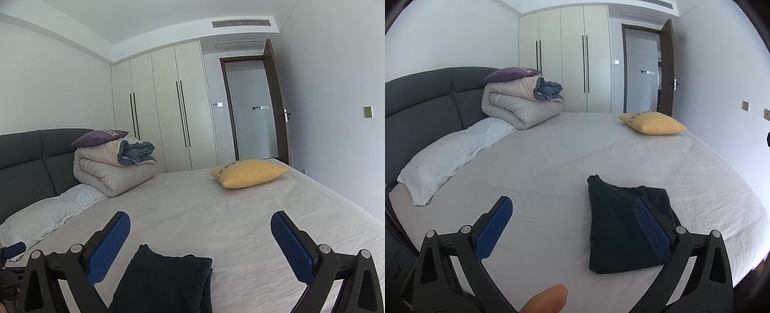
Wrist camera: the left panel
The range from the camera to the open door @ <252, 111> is 372.0 centimetres.
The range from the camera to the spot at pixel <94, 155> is 128.0 centimetres.
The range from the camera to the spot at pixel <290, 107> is 258.9 centimetres.
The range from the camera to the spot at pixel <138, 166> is 149.2 centimetres.
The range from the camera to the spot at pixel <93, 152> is 129.0 centimetres.
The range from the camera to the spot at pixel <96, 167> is 126.8 centimetres.
